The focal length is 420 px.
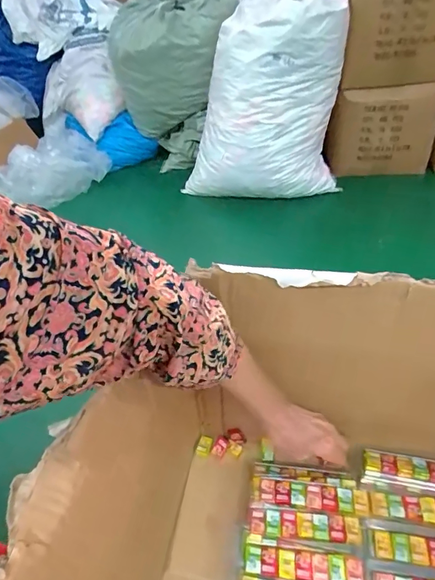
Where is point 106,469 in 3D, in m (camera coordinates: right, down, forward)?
(-0.094, 0.151, 0.347)

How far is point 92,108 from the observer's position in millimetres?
1786

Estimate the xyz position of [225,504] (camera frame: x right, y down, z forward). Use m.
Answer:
(0.010, 0.276, 0.540)

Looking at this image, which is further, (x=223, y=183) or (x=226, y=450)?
(x=223, y=183)

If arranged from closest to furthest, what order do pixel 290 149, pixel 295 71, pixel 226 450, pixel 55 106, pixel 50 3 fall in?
pixel 226 450
pixel 295 71
pixel 290 149
pixel 50 3
pixel 55 106

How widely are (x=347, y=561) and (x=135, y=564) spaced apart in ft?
0.720

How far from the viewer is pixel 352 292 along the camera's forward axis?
1.307ft

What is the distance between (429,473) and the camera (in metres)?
0.505

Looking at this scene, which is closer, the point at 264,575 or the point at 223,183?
the point at 264,575

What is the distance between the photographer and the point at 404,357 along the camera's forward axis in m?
0.453

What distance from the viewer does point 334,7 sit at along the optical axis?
1355mm

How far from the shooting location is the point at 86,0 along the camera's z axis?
1.889 metres

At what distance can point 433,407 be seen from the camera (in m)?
0.484

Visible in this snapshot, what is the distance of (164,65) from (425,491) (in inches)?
56.28

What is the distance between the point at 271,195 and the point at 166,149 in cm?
58.8

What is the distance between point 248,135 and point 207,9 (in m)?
0.502

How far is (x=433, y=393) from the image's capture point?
47.4 centimetres

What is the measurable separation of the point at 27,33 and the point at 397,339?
2.227 m

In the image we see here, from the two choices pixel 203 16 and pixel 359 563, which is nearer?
pixel 359 563

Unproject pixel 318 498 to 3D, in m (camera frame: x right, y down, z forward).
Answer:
(0.114, 0.237, 0.485)

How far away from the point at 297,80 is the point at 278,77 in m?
0.070

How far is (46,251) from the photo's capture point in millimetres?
220

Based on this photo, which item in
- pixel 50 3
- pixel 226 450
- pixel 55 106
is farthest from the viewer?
pixel 55 106
